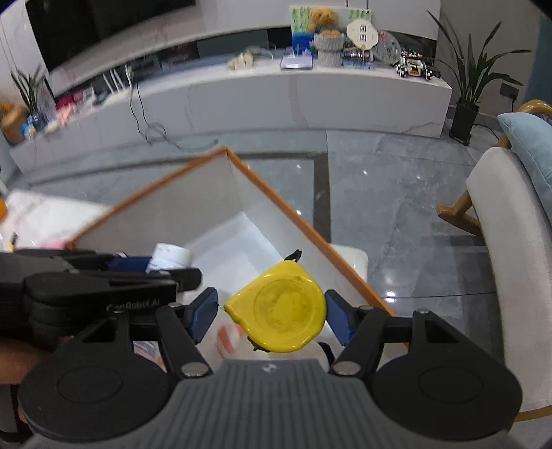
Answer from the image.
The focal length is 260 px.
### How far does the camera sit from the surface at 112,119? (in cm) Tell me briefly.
120.3 cm from the camera.

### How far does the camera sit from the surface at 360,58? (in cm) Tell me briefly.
95.4 cm from the camera.

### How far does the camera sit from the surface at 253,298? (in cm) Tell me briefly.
13.1 cm from the camera.

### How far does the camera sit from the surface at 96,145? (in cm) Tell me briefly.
135.9 cm from the camera.

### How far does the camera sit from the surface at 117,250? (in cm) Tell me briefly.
27.2 cm from the camera.

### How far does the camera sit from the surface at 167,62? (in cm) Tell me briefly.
118.0 cm from the camera.

